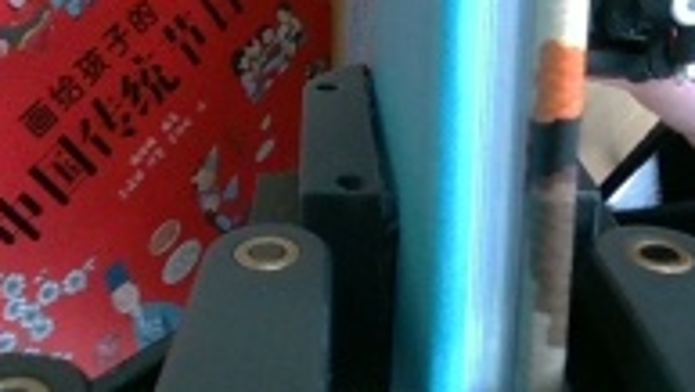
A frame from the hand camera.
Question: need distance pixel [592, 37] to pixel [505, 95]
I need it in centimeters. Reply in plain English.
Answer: Best guess: 26.1 cm.

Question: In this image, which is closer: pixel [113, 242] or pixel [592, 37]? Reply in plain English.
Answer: That would be pixel [113, 242].

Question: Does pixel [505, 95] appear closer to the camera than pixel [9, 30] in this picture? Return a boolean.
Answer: True

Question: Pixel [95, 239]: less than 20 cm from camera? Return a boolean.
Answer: False

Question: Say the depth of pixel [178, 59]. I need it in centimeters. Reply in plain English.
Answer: The depth is 25.4 cm.

